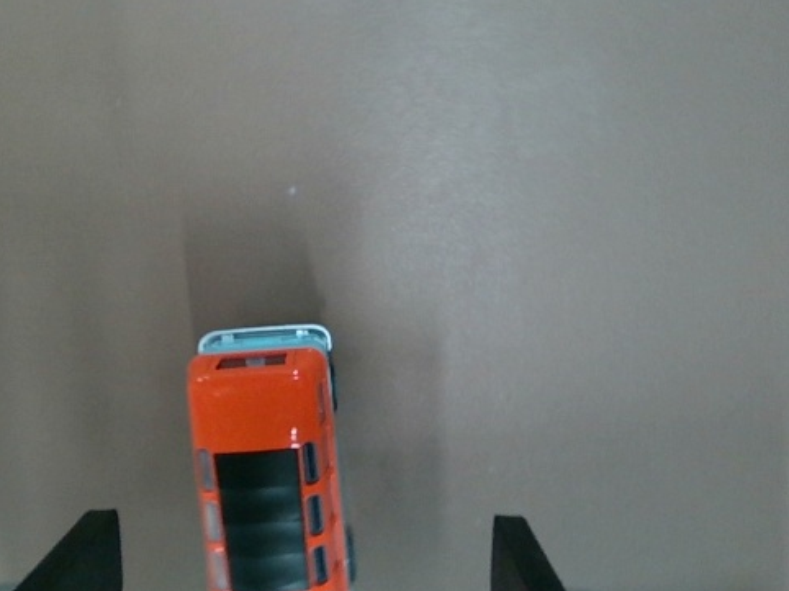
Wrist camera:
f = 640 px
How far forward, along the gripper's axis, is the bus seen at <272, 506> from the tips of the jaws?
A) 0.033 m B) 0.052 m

A) 0.033 m

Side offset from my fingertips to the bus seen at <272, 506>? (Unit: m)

0.014 m left

